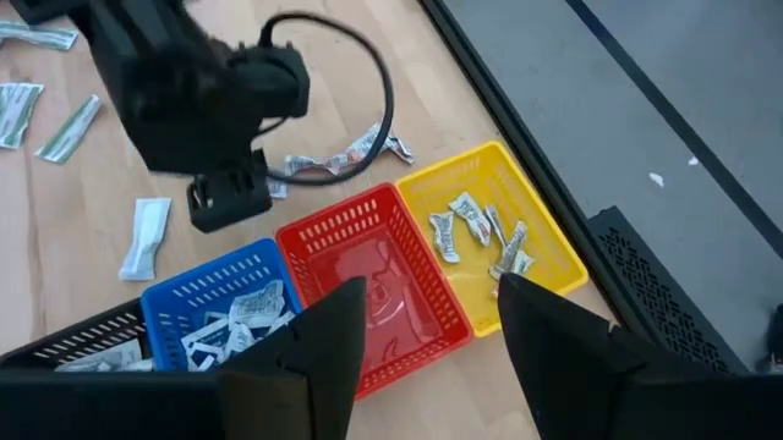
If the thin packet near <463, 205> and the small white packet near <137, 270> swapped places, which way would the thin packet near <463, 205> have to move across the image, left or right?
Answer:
Left.
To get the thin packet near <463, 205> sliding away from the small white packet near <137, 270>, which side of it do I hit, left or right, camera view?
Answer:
Left.
